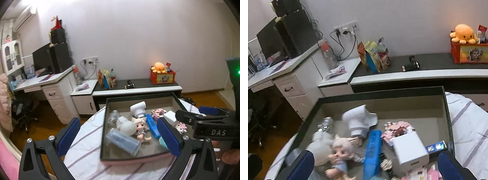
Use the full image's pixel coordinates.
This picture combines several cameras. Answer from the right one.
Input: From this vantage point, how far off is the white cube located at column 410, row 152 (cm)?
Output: 18.3 cm
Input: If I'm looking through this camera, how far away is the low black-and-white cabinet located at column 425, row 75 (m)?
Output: 0.905 m
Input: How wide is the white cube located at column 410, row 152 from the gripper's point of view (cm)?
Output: 3.9 cm
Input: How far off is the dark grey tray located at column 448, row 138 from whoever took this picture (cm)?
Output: 19.0 cm
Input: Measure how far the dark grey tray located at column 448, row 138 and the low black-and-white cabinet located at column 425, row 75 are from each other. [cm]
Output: 79.5 cm
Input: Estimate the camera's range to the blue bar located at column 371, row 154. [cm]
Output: 23.5 cm
